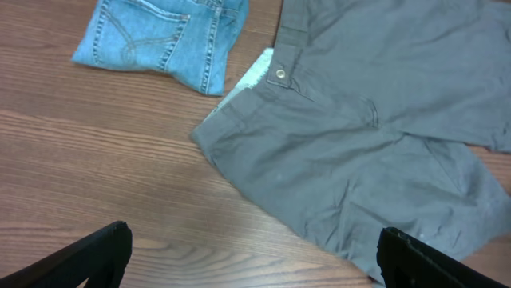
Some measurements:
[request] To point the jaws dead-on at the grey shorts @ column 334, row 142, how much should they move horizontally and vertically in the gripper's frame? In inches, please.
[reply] right 5.3 in, then down 4.9 in
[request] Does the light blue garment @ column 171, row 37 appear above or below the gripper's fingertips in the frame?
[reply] above
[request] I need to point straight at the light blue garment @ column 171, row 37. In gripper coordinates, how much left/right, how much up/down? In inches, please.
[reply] left 5.1 in, then up 1.8 in
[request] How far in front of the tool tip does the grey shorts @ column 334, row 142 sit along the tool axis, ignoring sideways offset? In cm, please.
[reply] 33.6 cm
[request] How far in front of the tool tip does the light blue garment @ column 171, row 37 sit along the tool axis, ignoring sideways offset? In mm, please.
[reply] 354 mm
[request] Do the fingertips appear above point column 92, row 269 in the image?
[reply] yes
